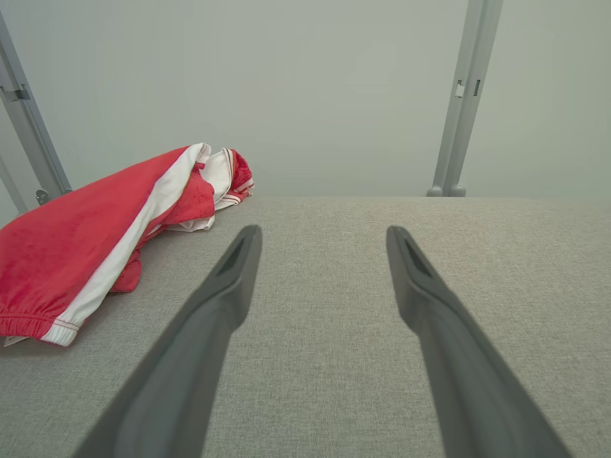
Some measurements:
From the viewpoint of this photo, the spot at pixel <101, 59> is 24 inches away.
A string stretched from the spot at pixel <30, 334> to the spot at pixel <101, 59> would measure 24 inches.
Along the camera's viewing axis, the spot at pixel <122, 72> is 25 inches out.
